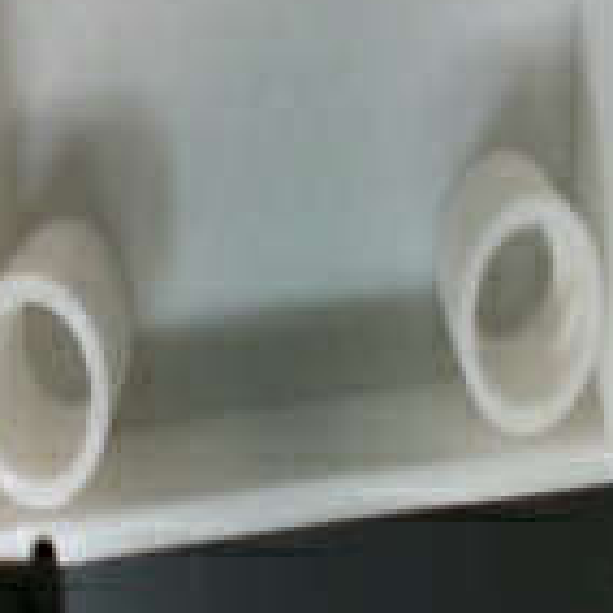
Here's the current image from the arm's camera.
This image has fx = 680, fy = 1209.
Measure the straight-line distance from point column 559, row 459 to point column 28, row 429.
A) 74 millimeters
B) 224 millimeters
C) 129 millimeters
D) 391 millimeters
Answer: C
Tell me the distance from the camera to point column 330, row 442.
A) 368 millimeters
B) 173 millimeters
Answer: B
How far would I have to move to get from point column 325, row 205 to point column 49, row 23 in a straight line?
A) 104 millimeters
B) 73 millimeters
C) 148 millimeters
D) 51 millimeters
Answer: B
